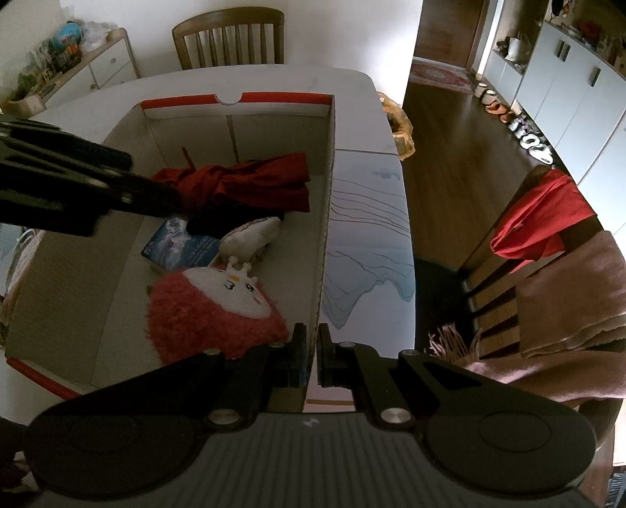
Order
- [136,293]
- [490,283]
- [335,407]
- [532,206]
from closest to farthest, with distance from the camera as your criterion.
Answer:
[335,407] → [136,293] → [532,206] → [490,283]

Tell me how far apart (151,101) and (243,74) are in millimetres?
299

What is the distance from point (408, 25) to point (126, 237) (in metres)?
1.24

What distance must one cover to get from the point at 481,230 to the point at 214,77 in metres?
1.23

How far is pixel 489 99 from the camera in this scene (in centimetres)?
176.1

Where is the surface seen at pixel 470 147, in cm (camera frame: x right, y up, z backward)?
(99.0, 70.0, -150.8)

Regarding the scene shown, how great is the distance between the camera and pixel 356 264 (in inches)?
10.35

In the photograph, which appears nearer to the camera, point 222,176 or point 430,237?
point 222,176

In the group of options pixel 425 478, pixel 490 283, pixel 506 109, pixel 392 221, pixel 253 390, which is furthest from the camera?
pixel 506 109

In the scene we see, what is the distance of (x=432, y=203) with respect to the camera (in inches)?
49.74

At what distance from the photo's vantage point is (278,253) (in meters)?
0.27

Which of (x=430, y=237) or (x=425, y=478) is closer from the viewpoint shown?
(x=425, y=478)

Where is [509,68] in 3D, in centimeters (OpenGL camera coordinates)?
(164.2, 157.7, -158.3)

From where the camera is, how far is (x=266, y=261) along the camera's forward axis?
0.868 feet

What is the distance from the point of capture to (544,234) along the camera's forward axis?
346 millimetres

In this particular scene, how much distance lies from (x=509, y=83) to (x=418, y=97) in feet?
2.97

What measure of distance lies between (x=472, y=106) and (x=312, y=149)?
2.25m

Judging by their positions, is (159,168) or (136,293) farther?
(159,168)

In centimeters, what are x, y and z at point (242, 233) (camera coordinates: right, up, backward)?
(-5.2, 2.1, -22.3)

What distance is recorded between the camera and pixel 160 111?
0.24 meters

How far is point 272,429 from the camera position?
0.05 meters

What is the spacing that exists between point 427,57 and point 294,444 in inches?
121.84

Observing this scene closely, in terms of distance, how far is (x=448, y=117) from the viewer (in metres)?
1.67
